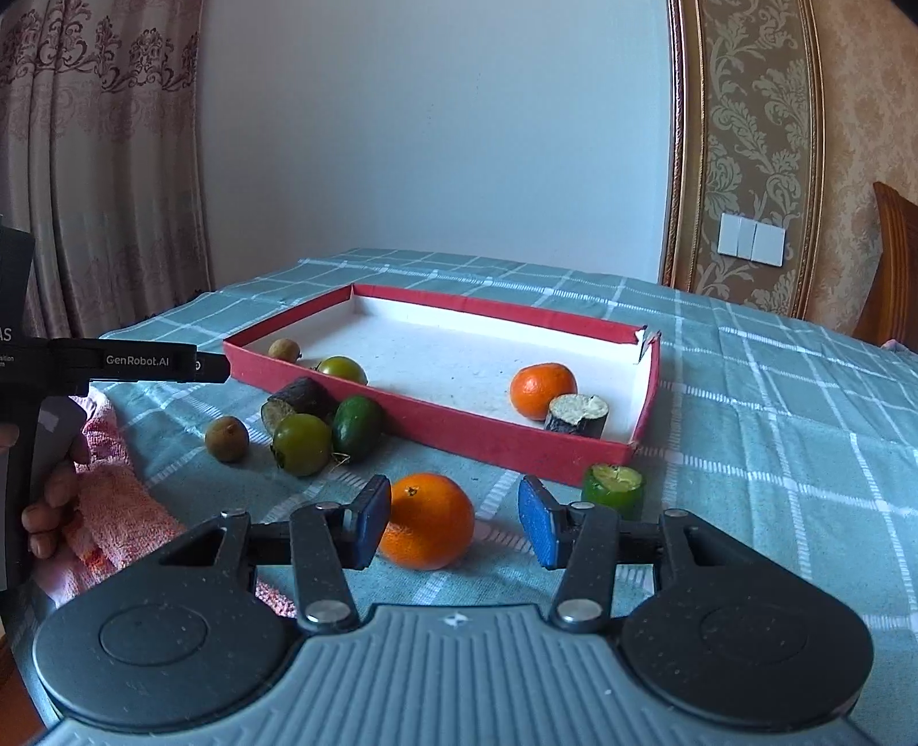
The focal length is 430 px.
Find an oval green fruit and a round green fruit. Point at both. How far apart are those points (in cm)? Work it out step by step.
Oval green fruit: at (357, 428), depth ≈ 24.4 cm
Round green fruit: at (303, 443), depth ≈ 22.5 cm
Gap in the image plane ≈ 2.8 cm
Depth gap = 24.4 − 22.5 = 1.9 cm
Straight-line distance = √(gap in the image plane² + depth gap²) = √(2.8² + 1.9²) = 3.4 cm
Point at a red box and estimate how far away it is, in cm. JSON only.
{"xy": [494, 439], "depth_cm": 23.5}
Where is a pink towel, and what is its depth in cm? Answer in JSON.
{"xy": [115, 517], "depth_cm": 16.4}
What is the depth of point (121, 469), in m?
0.200
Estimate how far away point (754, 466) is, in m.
0.235
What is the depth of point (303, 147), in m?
0.946
